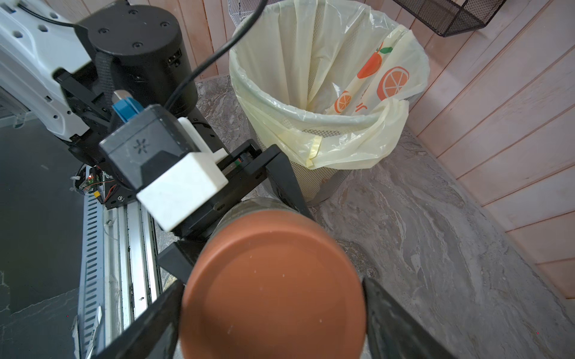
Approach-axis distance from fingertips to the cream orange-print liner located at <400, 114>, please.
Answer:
15.2 cm forward.
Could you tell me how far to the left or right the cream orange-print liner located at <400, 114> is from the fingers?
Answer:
Roughly 12.8 cm to the right for the cream orange-print liner located at <400, 114>.
